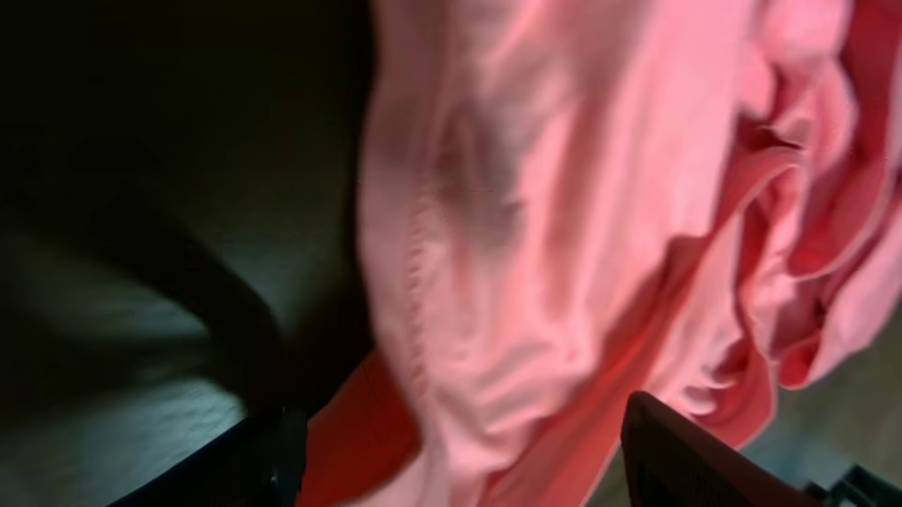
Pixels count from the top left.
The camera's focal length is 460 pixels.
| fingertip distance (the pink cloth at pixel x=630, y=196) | 78 millimetres |
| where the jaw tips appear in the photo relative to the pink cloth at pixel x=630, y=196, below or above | below |
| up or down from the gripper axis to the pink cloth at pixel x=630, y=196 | up |
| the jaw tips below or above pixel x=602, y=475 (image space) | above |
